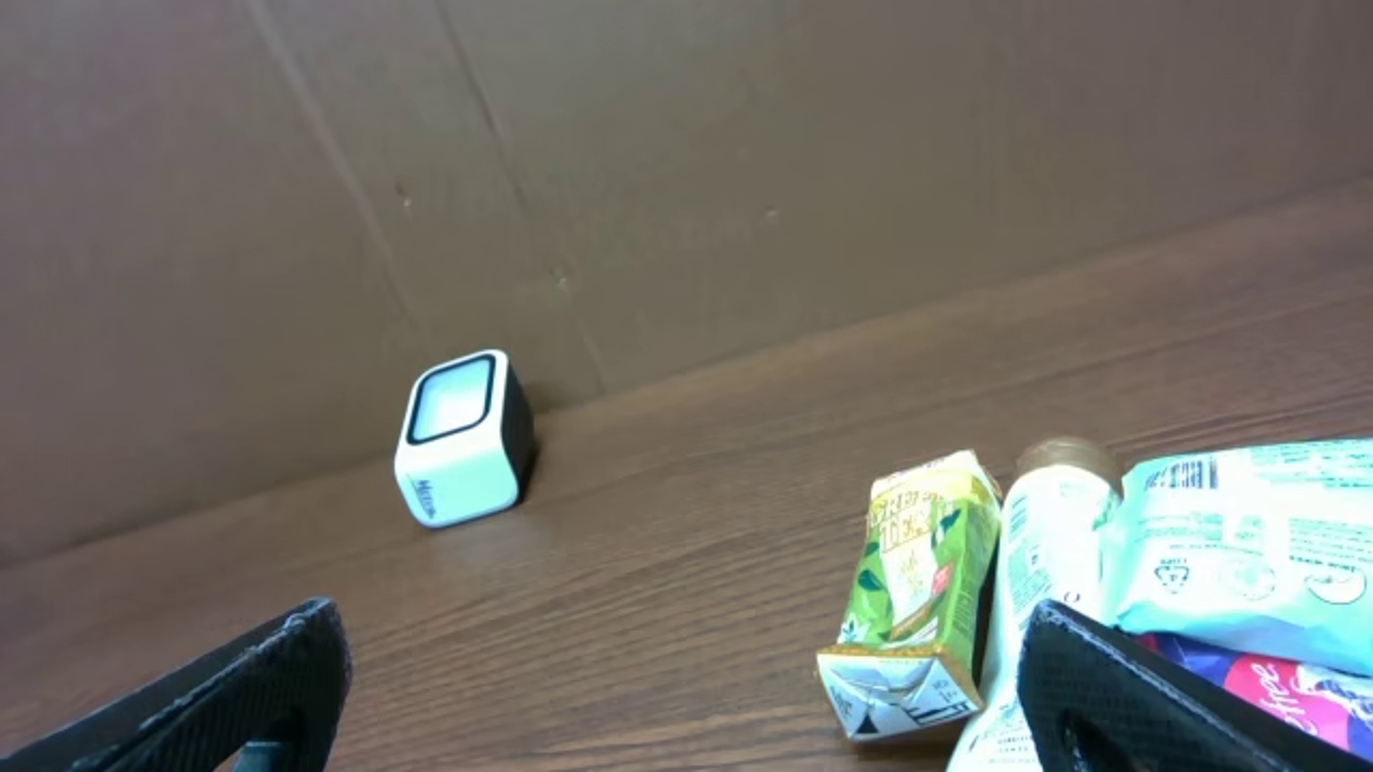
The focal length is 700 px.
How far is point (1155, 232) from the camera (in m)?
0.556
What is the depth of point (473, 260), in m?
0.617
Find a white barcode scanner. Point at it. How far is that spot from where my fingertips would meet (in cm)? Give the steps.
Where the fingertips would meet: at (678, 638), depth: about 9.5 cm
White barcode scanner: at (464, 449), depth: about 51.0 cm
Ahead = object depth - fingertip depth = 51.0 - 9.5 = 41.5 cm
Right of the fingertips: about -15.8 cm
Down from the fingertips: about 1.4 cm
Total distance = sqrt(ahead^2 + right^2 + down^2) = sqrt(41.5^2 + (-15.8)^2 + 1.4^2) = 44.4 cm
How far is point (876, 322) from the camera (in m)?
0.598
